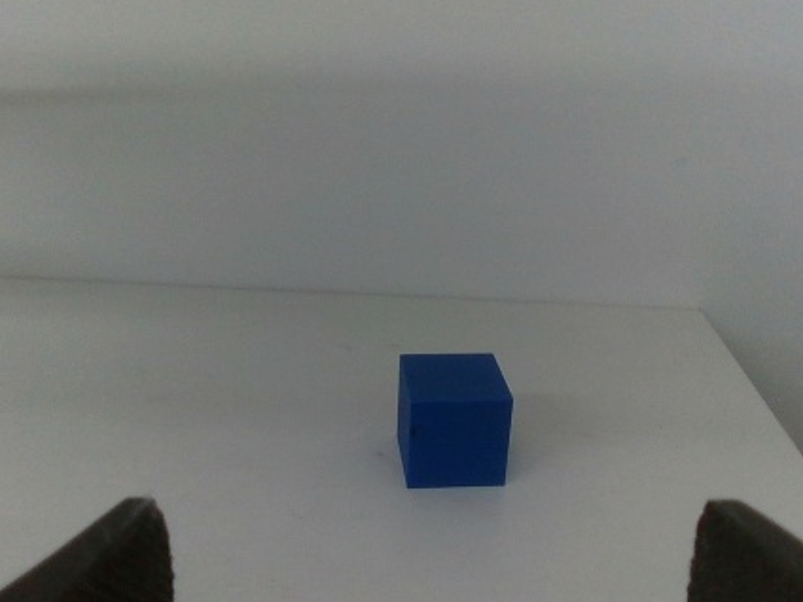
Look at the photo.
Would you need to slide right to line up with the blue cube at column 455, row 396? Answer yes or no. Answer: yes
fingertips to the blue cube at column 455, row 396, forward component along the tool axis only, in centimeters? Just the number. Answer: 27.6
